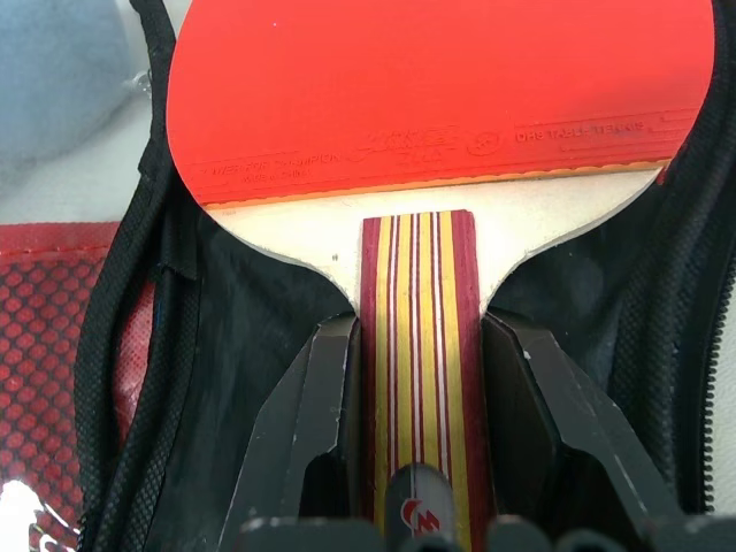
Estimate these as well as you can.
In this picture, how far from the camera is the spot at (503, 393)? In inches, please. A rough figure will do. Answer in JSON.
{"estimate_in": 3}

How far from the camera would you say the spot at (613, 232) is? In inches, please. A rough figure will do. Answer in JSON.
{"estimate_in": 4}

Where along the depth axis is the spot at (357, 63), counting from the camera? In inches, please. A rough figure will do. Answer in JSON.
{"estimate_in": 4}

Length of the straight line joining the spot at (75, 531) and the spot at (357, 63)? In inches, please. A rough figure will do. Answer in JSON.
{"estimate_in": 5}

